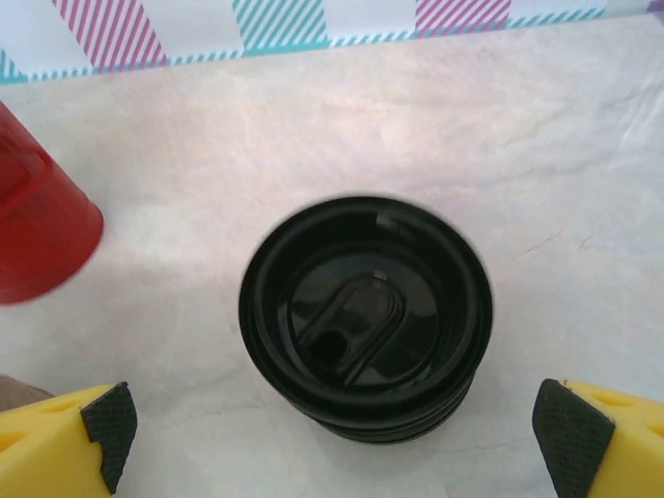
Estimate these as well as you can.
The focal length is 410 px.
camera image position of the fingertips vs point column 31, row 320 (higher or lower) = lower
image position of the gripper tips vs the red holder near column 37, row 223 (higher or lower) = lower
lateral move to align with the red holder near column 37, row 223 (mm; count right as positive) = -167
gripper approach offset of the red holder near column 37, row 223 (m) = 0.145
